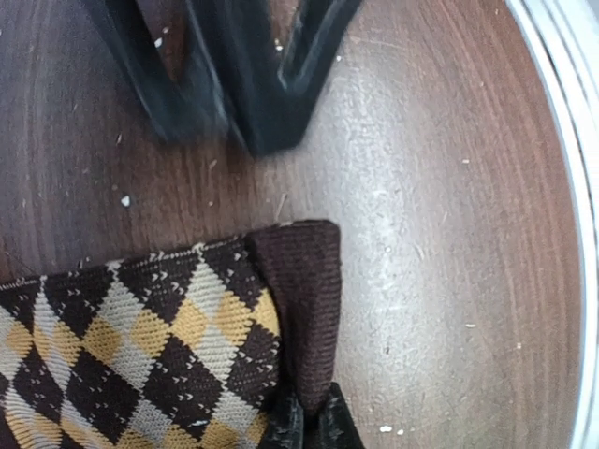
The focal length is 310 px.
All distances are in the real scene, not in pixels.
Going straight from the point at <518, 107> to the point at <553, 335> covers 0.113 m.
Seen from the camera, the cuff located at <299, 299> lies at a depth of 0.087 m.
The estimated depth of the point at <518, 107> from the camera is 0.120 m.
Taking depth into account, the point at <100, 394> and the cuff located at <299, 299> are 0.073 m apart.
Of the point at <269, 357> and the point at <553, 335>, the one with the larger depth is the point at <553, 335>.
